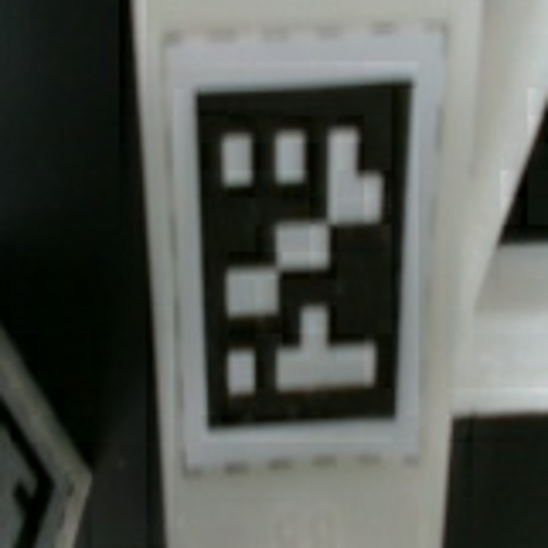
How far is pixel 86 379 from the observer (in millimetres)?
89

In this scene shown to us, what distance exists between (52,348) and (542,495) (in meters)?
0.09

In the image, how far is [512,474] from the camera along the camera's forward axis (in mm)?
96

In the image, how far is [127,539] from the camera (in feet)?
0.32

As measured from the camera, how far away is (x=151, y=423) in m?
0.09

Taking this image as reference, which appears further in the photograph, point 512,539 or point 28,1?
point 512,539

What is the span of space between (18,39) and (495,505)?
9.0 centimetres

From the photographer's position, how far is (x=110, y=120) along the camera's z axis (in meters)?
0.08

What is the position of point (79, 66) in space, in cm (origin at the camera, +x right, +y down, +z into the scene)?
(-2.8, -1.7, 7.9)

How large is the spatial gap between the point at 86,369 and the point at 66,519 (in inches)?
0.55

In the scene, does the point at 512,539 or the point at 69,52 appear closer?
the point at 69,52

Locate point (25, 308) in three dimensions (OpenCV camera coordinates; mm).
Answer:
(-40, 3, 86)

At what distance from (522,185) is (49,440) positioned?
0.08 m

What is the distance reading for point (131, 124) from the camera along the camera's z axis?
0.267ft

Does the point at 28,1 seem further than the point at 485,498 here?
No

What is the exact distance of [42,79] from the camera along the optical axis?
0.260 ft

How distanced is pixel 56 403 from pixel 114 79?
0.109 ft

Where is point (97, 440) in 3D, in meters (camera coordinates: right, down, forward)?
(-0.031, 0.016, 0.092)

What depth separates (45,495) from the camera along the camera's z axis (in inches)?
3.33

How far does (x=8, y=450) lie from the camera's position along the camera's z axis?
8.1 cm
